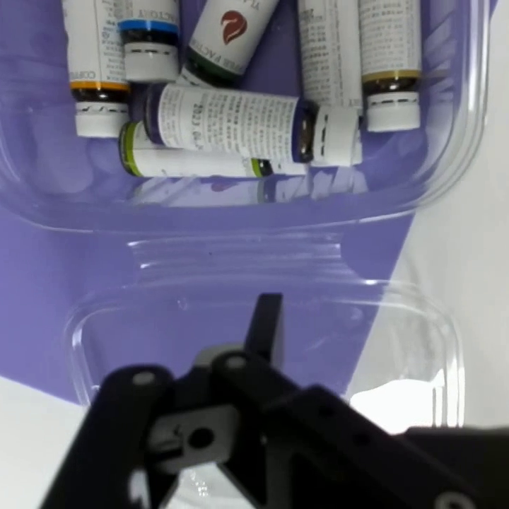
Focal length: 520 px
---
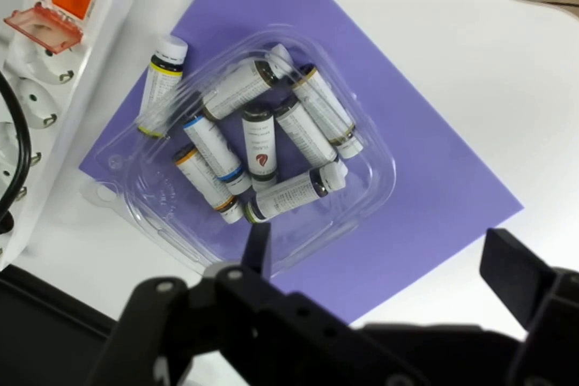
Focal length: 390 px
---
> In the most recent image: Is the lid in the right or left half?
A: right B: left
B
